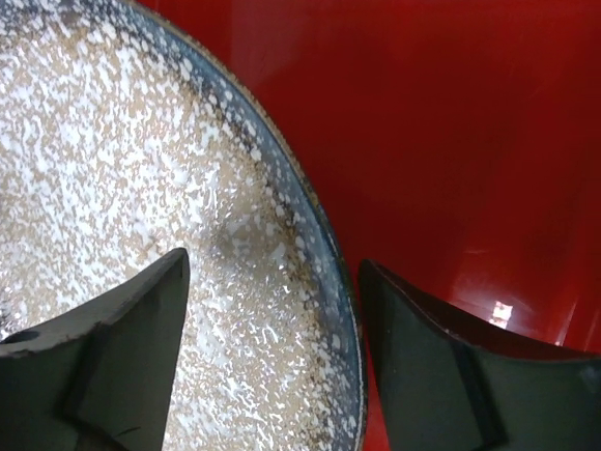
The gap between the jaw tips and the speckled plate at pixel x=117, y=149 is about 7.9 centimeters.
